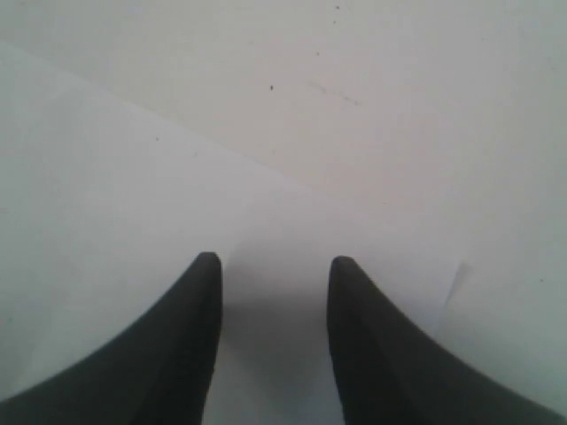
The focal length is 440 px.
In the gripper's forward direction, the gap from the tips to the paper sheet at pixel (115, 195) measures 3.5 cm.
Horizontally, the paper sheet at pixel (115, 195) is offset from the gripper to the left.
Measured in the wrist cam image, the paper sheet at pixel (115, 195)'s vertical distance from the end effector's aim line is 2.1 cm up.
